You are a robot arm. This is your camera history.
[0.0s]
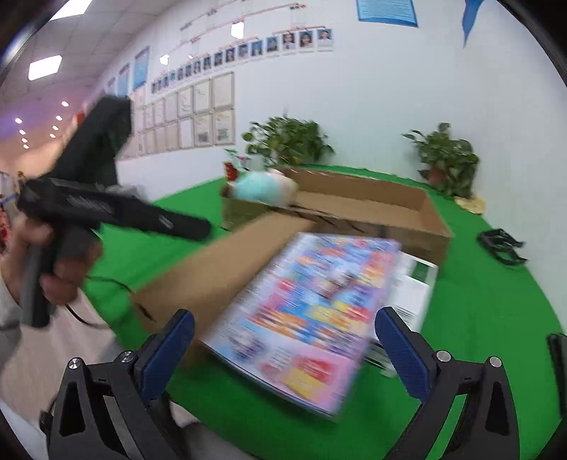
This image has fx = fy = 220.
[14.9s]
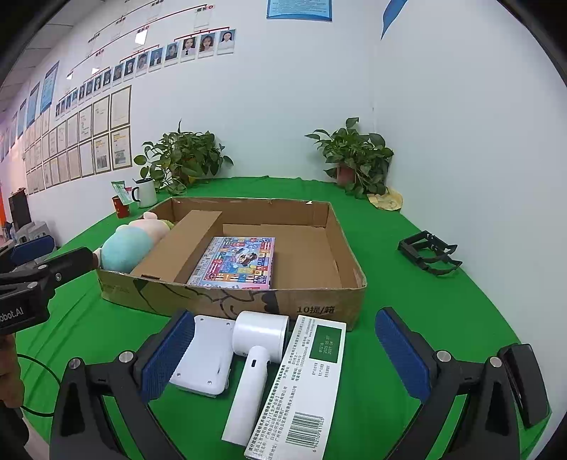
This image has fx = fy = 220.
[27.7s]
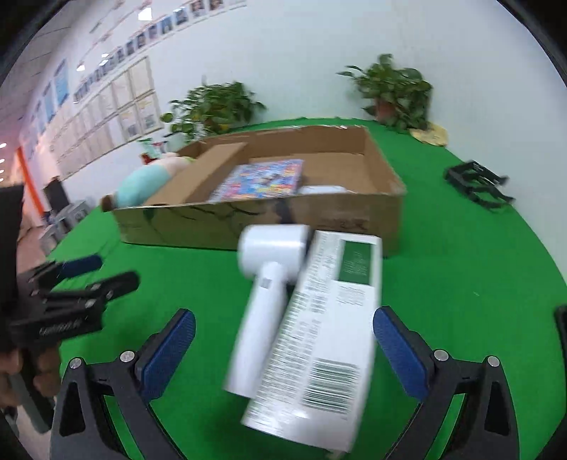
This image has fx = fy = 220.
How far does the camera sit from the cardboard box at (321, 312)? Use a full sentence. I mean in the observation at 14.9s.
From where the picture was taken, the cardboard box at (321, 312) is about 10.1 inches away.
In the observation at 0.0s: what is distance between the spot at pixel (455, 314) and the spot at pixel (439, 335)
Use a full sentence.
The spot at pixel (439, 335) lies at a distance from the spot at pixel (455, 314) of about 2.2 inches.
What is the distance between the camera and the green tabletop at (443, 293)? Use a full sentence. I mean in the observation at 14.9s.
The green tabletop at (443, 293) has a depth from the camera of 13.6 inches.
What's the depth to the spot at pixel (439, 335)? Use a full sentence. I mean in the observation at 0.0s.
The camera sees the spot at pixel (439, 335) at a depth of 7.7 inches.
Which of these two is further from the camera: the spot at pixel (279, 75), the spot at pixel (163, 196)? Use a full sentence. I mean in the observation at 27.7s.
When the spot at pixel (279, 75) and the spot at pixel (163, 196) are compared by camera distance, the farther is the spot at pixel (279, 75).
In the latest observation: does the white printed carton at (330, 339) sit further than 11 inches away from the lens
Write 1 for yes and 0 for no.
0
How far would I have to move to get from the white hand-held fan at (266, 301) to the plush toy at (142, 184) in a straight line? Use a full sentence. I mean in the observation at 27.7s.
The Euclidean distance from the white hand-held fan at (266, 301) to the plush toy at (142, 184) measures 10.3 inches.
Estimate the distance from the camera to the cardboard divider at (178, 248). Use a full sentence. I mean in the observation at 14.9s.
Judging by eye, the cardboard divider at (178, 248) is 13.0 inches from the camera.
